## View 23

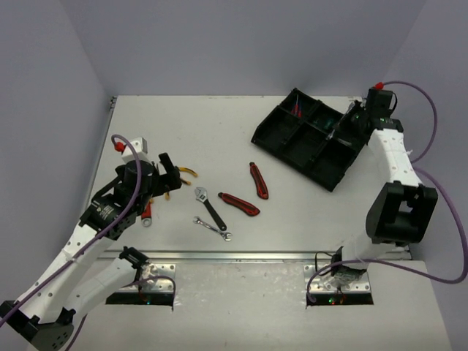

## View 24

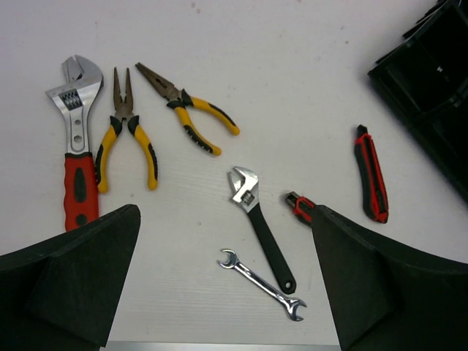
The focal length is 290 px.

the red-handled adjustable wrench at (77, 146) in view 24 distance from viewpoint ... 33.4 centimetres
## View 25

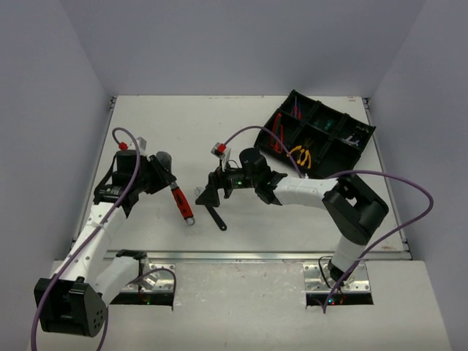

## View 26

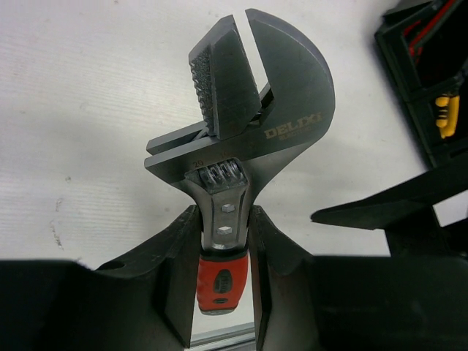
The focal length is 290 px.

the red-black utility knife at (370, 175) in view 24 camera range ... 44.5 centimetres
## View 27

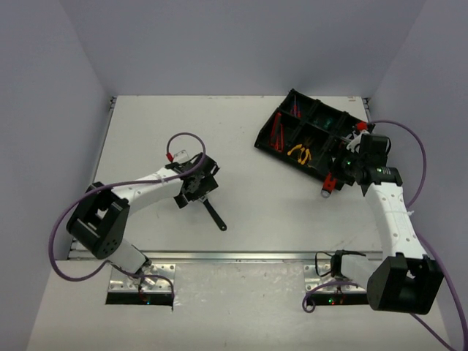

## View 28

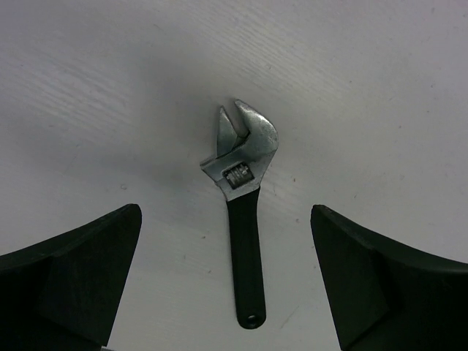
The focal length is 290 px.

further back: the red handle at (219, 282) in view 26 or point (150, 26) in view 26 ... Point (150, 26) in view 26
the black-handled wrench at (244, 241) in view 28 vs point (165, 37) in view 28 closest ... Point (165, 37) in view 28
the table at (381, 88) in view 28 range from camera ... 17.7 centimetres
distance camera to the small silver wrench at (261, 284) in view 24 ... 38.3 centimetres
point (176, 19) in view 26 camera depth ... 26.3 centimetres
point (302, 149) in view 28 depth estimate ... 18.6 centimetres
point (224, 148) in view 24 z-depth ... 39.8 centimetres
